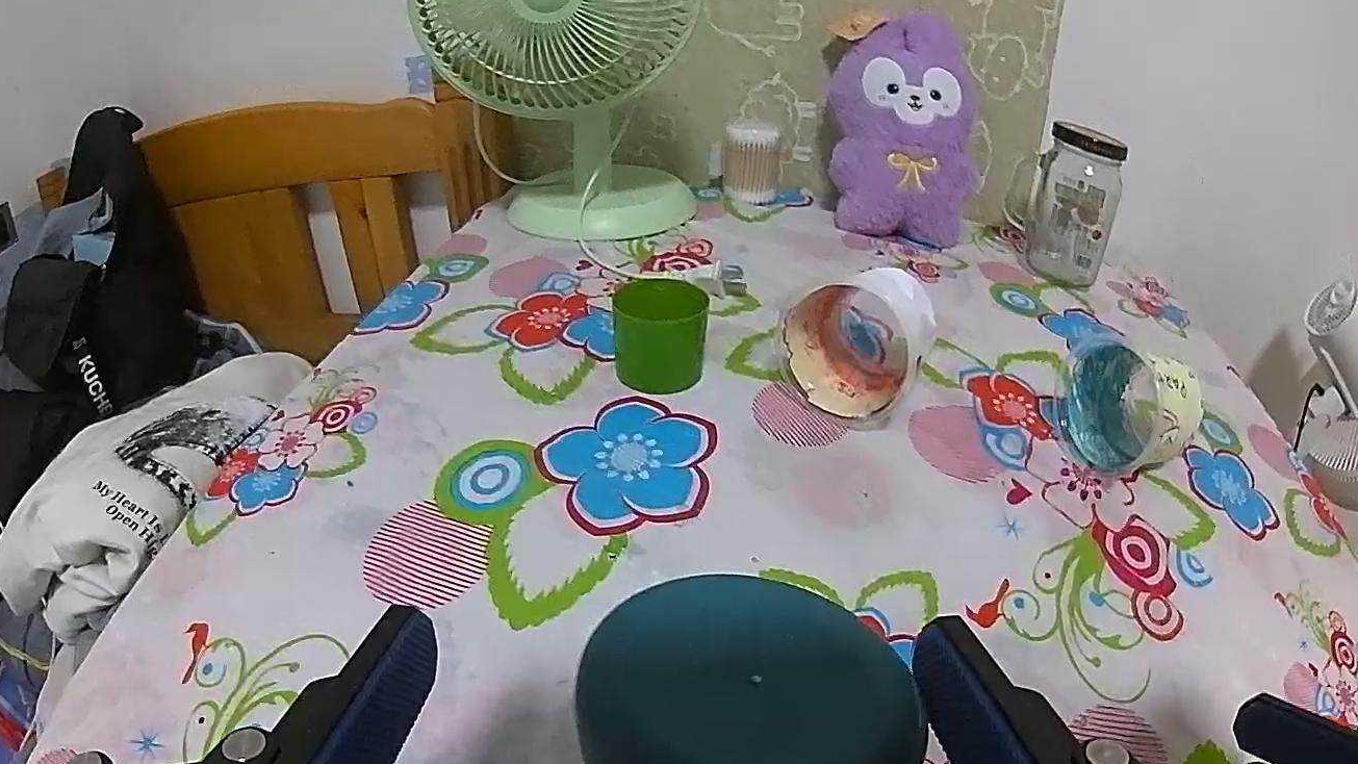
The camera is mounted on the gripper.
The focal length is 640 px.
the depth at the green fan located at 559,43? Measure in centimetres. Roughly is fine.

Roughly 38 cm.

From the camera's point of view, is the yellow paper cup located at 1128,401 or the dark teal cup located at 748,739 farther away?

The yellow paper cup.

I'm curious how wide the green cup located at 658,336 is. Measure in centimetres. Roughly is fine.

Roughly 5 cm.

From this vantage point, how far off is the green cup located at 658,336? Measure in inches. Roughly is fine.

Roughly 13 in.

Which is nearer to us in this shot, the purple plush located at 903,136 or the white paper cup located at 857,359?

The white paper cup.

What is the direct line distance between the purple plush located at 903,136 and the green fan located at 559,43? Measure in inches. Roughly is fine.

Roughly 12 in.

